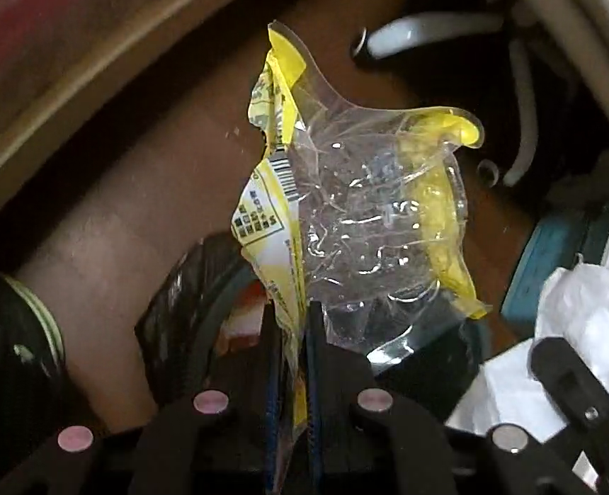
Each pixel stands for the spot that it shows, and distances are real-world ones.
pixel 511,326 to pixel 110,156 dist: 764 mm.
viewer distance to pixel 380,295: 134 mm.
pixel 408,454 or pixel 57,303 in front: Pixel 408,454.
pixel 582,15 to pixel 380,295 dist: 437 mm.
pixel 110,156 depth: 527 mm.
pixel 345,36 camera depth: 682 mm.
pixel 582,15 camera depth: 350 mm.
